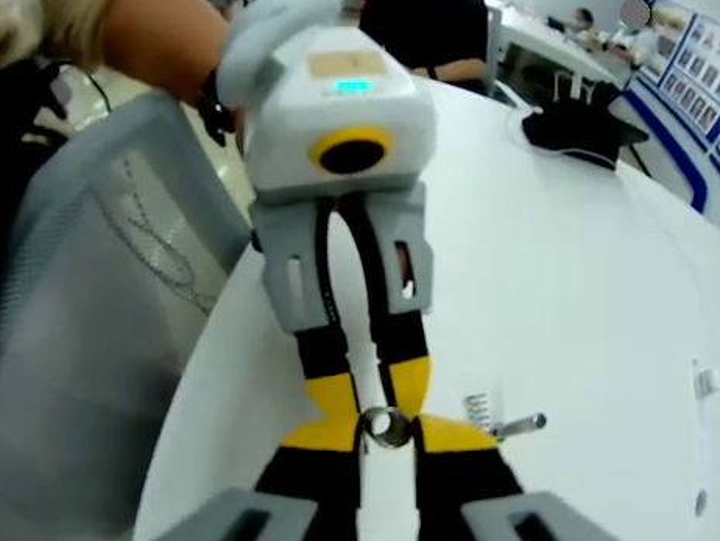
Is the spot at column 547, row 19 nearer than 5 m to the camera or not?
Yes.

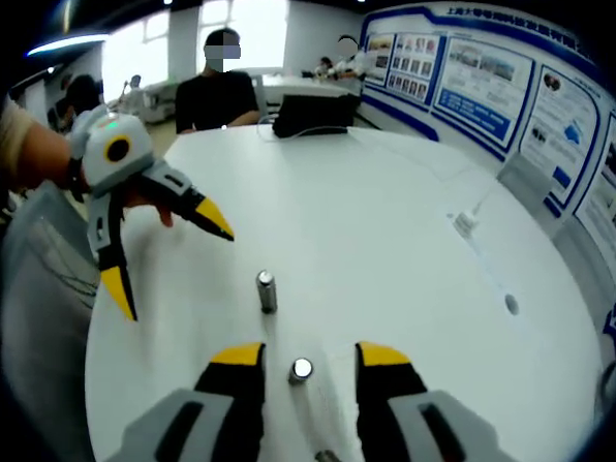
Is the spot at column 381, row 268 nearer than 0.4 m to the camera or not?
Yes.

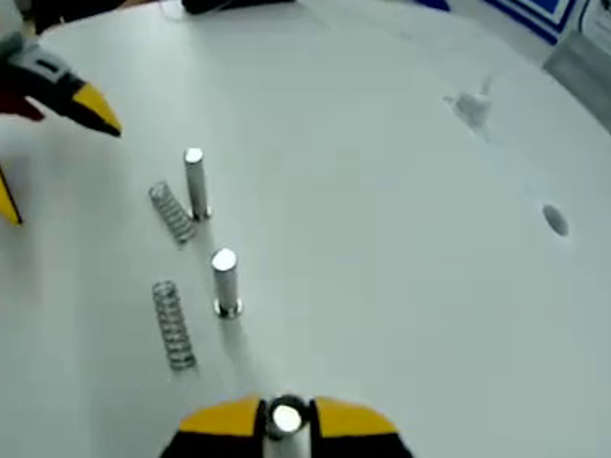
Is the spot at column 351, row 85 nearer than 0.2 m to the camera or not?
No.

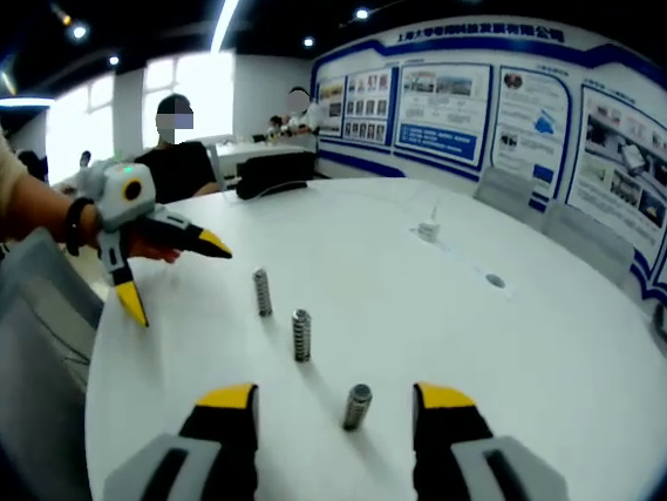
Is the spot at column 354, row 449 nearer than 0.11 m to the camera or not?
No.

